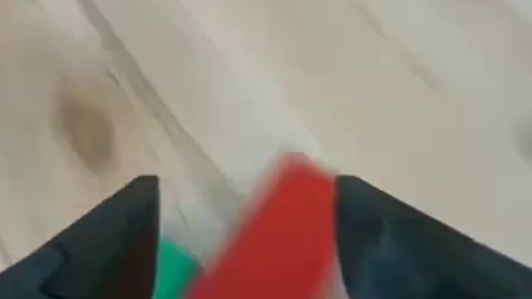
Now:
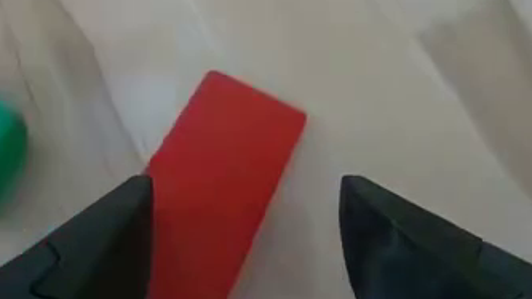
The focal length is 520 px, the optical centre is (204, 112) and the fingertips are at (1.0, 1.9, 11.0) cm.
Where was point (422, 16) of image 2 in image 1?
[512, 115]
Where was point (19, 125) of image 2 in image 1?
[195, 265]
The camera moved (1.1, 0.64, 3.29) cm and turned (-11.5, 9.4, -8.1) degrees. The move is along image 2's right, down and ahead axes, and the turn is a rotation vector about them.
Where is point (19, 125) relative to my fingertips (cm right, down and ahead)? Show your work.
In image 1: (195, 265)
Lens distortion: small
Without the rotation = (195, 265) rotated by (11.5, -9.4, 8.1) degrees = (97, 150)
Shift in x = 97 - 19 = 78 px
Pixels from centre = 97 - 204 = -107 px
Depth = (focal length * move right - pixels from centre * move ahead) / shift = (520 * 1.1 - (-107) * 3.29) / 78 = (572 - (-352.03)) / 78 = 924.03 / 78 = 11.8 cm
Right of the camera = (x - centre x) * depth / focal length = (19 - 204) * 11.8 / 520 = -4.2 cm
Down from the camera = (y - centre y) * depth / focal length = (125 - 112) * 11.8 / 520 = 0.3 cm
Offset = (right, down, depth) - fingertips = (-4.2, 0.3, 11.8) - (1.0, 1.9, 11.0) = (-5.2, -1.6, 0.8) cm
Between the fingers? no
